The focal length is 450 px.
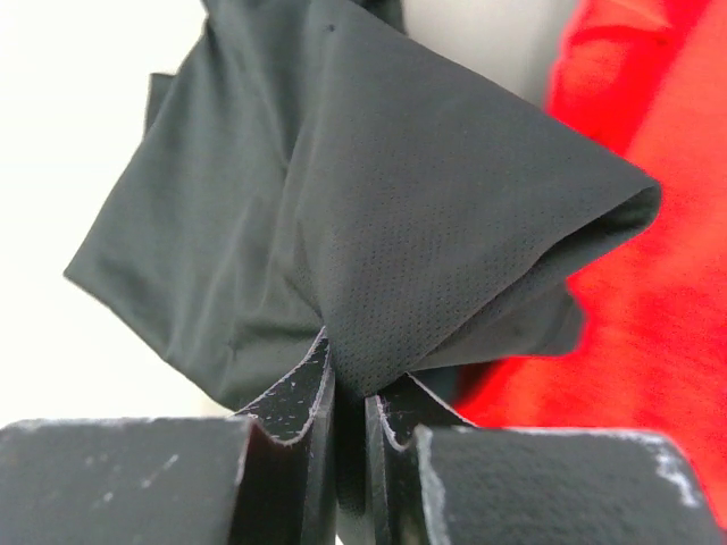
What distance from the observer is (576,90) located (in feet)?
0.586

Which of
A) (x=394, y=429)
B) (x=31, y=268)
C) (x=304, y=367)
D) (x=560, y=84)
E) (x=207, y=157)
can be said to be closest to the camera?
(x=394, y=429)

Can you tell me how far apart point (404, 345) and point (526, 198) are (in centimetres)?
4.9

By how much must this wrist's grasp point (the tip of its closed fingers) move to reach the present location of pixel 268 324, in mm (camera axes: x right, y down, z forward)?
(-33, -1, 26)

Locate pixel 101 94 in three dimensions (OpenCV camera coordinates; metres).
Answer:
(-0.142, -0.098, 0.239)

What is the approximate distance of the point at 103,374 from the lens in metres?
0.258

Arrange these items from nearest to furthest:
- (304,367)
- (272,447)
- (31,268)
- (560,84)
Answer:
1. (272,447)
2. (304,367)
3. (560,84)
4. (31,268)

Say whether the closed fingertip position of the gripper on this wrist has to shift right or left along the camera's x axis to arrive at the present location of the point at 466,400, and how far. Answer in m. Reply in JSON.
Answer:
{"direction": "right", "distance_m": 0.048}

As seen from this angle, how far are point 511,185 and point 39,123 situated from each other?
260mm

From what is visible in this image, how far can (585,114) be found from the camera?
0.177m

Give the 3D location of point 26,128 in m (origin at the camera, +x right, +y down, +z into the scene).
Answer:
(-0.187, -0.082, 0.244)

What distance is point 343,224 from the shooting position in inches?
4.65

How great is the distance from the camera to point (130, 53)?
9.24 inches

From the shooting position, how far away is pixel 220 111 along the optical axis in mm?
224

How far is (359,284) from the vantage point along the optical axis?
10.8 cm

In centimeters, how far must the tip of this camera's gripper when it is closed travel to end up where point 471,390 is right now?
7.2

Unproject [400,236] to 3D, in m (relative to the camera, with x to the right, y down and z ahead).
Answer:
(0.009, -0.010, 0.112)

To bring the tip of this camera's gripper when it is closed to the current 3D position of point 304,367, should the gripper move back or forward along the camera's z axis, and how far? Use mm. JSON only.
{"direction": "back", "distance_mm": 44}

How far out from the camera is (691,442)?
168 mm

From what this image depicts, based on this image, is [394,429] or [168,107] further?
[168,107]

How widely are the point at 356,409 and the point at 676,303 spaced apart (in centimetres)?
14.6

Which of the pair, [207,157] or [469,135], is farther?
[207,157]

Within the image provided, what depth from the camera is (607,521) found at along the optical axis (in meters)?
0.030

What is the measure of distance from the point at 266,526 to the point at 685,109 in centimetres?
19.7

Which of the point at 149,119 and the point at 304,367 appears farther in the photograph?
the point at 149,119

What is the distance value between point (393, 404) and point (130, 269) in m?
0.204

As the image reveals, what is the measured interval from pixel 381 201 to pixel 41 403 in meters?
0.264
